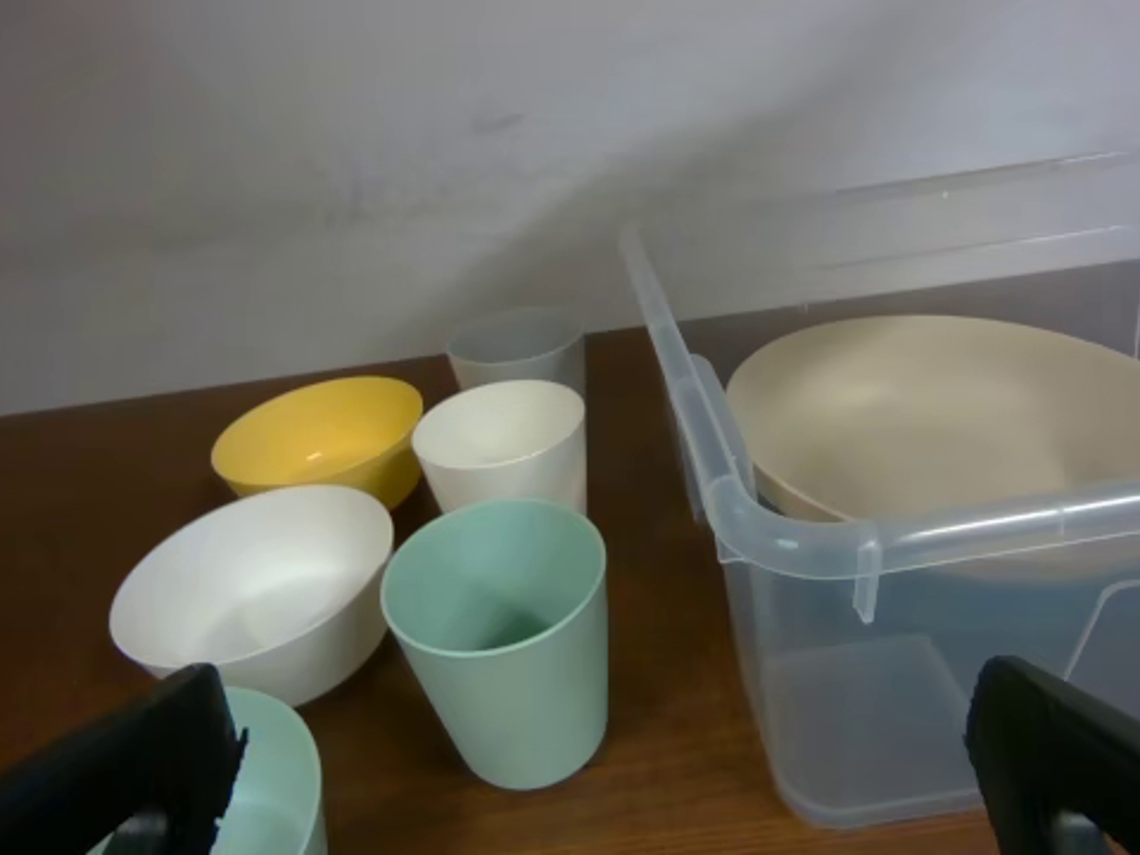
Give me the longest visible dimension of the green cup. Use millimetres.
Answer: about 98 mm
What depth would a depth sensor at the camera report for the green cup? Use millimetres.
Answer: about 295 mm
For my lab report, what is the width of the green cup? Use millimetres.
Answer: about 64 mm
